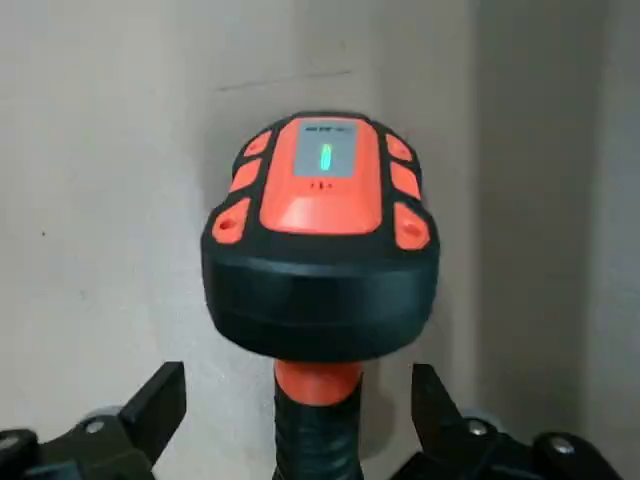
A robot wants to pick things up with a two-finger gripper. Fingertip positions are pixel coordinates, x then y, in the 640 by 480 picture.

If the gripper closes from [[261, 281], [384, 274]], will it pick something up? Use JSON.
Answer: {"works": false, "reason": "too_narrow"}

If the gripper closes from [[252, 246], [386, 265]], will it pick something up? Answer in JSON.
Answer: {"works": false, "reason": "too_narrow"}

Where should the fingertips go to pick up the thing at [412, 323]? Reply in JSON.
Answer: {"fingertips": [[300, 112], [326, 371]]}

